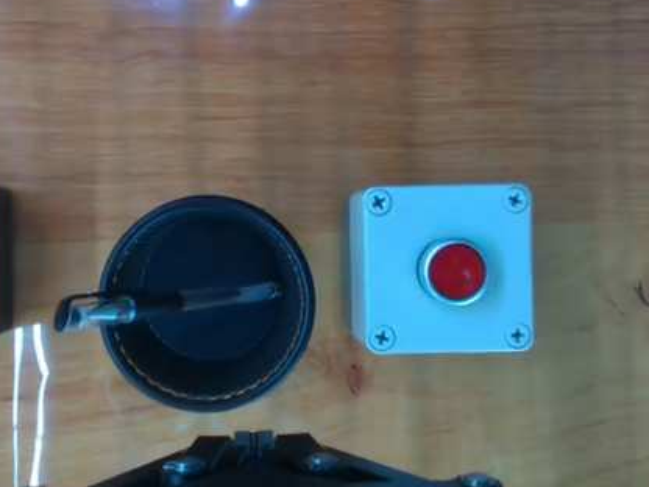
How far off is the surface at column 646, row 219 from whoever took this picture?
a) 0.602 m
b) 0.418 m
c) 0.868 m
b

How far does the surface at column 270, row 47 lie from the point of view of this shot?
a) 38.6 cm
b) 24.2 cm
a

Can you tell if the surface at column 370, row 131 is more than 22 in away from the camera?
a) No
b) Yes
a

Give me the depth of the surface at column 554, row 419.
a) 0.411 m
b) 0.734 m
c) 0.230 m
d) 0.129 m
a

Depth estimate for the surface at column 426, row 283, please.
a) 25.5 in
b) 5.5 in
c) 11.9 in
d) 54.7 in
c

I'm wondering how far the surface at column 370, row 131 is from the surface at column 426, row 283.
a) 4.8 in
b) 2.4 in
a

